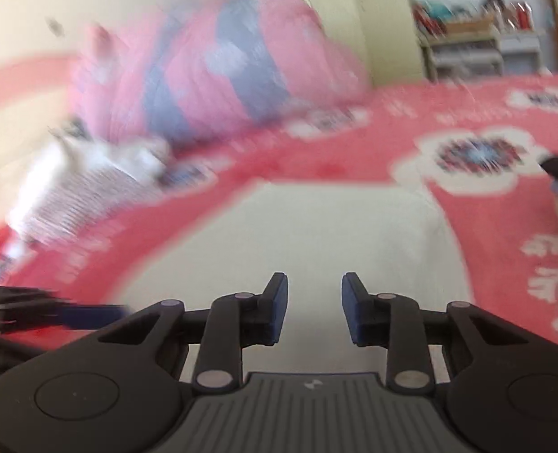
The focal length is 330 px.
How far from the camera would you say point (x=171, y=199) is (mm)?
623 mm

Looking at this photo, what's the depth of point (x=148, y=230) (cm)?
49.5 cm

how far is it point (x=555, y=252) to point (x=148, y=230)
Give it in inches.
20.1 in

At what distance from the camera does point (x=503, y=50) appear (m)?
1.489 m

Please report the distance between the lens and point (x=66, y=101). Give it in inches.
39.4 in

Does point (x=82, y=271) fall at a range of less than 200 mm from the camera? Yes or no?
No

